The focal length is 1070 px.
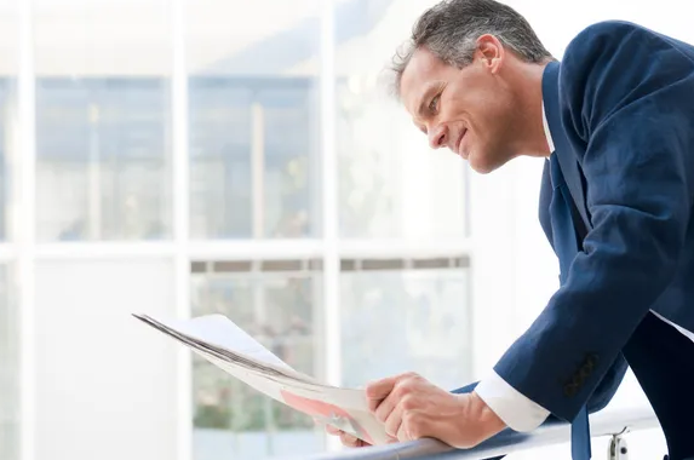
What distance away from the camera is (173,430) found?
5198mm

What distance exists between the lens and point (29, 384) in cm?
498

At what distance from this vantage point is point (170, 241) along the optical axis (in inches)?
205

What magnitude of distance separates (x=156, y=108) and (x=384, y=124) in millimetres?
1161

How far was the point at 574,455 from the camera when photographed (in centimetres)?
139

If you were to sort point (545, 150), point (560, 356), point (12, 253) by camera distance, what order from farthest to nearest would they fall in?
point (12, 253)
point (545, 150)
point (560, 356)

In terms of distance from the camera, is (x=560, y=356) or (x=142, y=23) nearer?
(x=560, y=356)

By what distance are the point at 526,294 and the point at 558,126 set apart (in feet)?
13.2

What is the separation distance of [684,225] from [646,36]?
258mm

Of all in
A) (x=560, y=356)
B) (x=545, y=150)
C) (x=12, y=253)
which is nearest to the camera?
(x=560, y=356)

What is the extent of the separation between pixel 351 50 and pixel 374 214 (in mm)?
851

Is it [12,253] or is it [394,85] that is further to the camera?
[12,253]

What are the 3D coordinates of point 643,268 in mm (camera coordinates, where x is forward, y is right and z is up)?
(1143, 318, -41)

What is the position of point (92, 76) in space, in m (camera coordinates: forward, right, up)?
(5.19, -1.24, 0.75)

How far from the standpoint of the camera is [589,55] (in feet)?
4.28

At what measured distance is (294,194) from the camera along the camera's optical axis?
539 cm

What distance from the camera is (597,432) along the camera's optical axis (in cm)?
157

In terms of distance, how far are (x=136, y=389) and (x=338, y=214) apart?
132 centimetres

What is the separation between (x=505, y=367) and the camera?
1198 millimetres

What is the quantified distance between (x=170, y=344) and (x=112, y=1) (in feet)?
5.53

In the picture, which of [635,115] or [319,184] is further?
[319,184]

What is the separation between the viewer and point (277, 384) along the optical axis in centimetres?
132

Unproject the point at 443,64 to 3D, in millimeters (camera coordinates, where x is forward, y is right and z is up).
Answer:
(1573, 143, 244)
